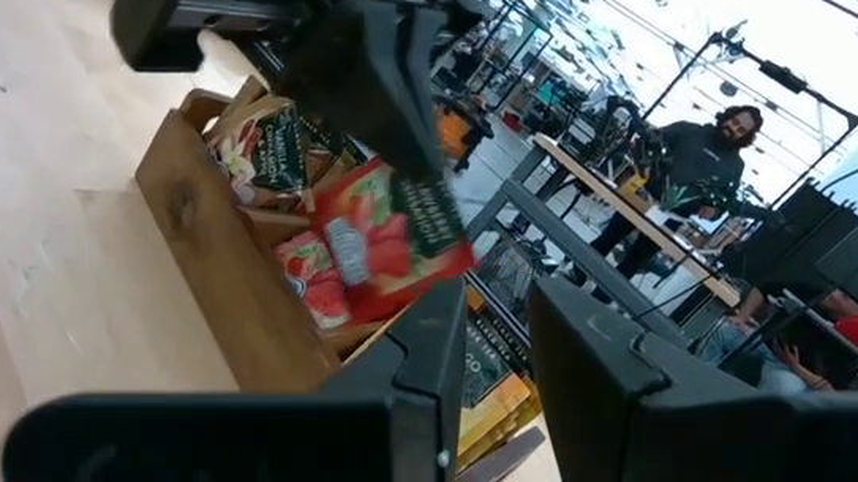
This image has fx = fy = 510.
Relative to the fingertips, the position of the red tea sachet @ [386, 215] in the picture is higher.
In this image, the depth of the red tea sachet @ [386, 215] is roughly 9 in.
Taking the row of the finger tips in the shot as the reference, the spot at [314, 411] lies below it.
